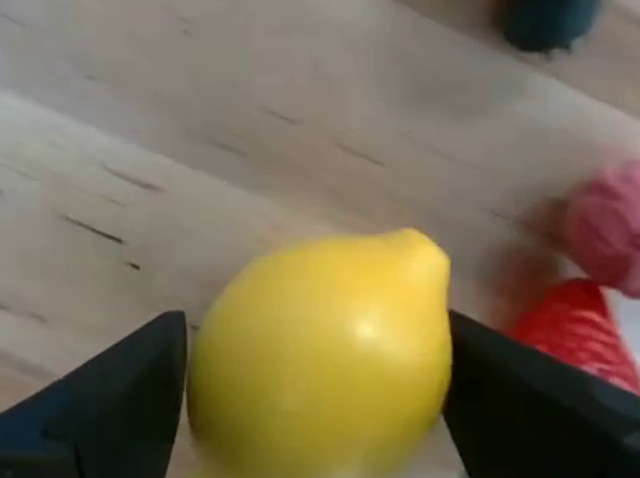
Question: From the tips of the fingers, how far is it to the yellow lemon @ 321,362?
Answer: The fingertips are 0.033 meters from the yellow lemon @ 321,362.

